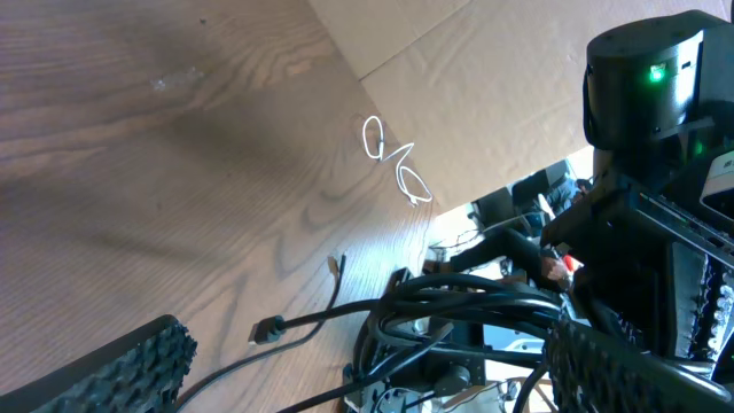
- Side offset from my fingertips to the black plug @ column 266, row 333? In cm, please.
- Left by 10.7 cm
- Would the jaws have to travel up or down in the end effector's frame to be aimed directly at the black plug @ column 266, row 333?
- Down
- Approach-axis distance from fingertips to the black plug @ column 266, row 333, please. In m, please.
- Around 0.220 m
